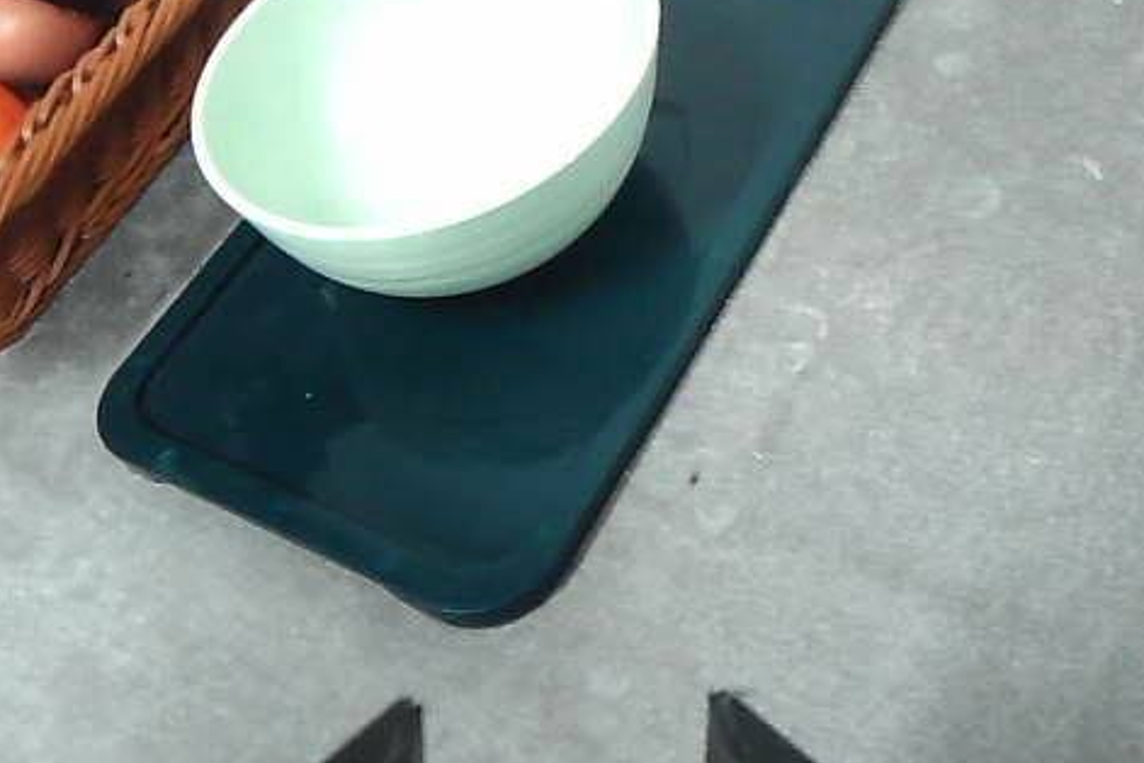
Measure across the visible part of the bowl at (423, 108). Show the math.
Actual size ≈ 12.7 cm
Edges: (195, 97), (652, 97)
Size in pixels = 652 − 195 = 457 px
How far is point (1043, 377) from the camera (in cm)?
28.1
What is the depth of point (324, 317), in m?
0.343
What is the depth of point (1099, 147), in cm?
31.3
